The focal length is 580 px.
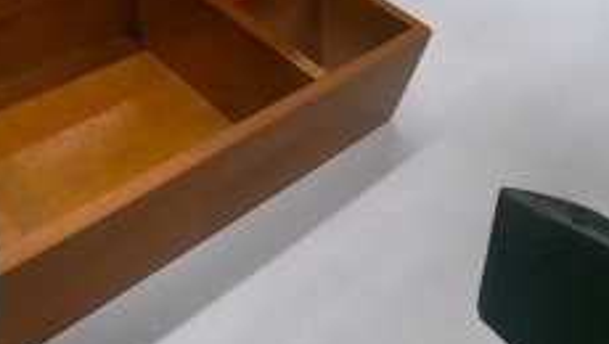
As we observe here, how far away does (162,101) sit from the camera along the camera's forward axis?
264 mm

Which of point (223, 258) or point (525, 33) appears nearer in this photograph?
point (223, 258)

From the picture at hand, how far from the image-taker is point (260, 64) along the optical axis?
0.776 ft

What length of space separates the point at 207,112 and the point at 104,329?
0.118m

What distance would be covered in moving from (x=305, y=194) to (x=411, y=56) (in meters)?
0.074

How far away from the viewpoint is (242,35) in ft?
0.775

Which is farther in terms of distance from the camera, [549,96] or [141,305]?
[549,96]

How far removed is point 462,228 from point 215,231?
0.106 meters

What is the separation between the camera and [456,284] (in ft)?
0.774

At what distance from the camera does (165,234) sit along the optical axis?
0.192 metres

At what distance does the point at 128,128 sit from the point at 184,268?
0.247ft

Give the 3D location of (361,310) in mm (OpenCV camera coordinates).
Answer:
(20, 51, 216)

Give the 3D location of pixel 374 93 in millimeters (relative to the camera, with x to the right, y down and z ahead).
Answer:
(28, -33, 256)

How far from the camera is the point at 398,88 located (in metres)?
0.274

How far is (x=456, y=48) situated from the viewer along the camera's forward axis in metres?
0.353

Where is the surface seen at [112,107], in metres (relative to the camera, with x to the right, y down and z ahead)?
(-0.088, -0.030, 0.255)

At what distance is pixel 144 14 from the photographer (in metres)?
0.276

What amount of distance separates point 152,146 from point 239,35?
0.059 m

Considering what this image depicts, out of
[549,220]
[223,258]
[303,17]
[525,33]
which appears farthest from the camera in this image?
[525,33]

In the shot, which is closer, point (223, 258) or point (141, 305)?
point (141, 305)

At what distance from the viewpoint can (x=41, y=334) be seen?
0.561 ft

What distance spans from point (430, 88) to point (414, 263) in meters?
0.117

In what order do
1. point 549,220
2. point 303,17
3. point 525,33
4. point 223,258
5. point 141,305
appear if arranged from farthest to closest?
1. point 525,33
2. point 303,17
3. point 223,258
4. point 141,305
5. point 549,220
